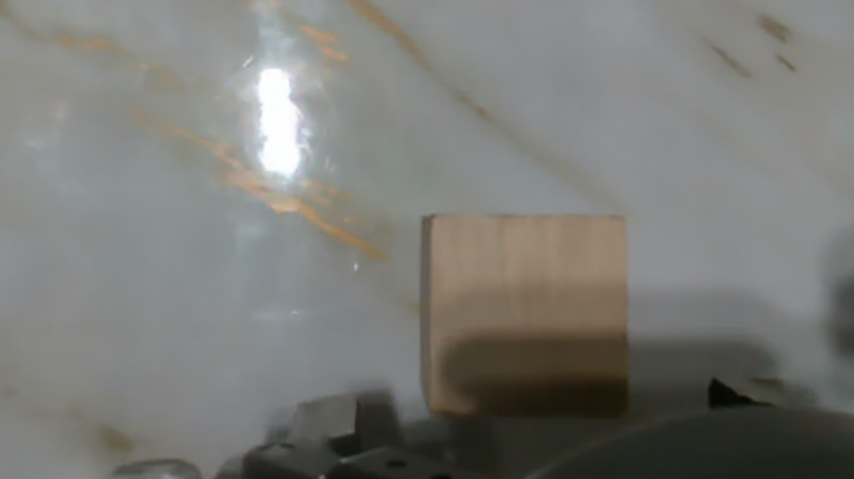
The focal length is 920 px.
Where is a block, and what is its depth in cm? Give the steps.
Position in the image: (524, 274)
Endpoints: (422, 314), (626, 317)
Apparent size = √((626 - 422)² + (317 - 314)²) = 204 px
True size ≈ 5.0 cm
Depth = focal length · true size / apparent size = 920 · 5.0 / 204 = 22.5 cm
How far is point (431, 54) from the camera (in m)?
0.279
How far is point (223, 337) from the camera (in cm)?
27.4
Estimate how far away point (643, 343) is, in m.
0.276
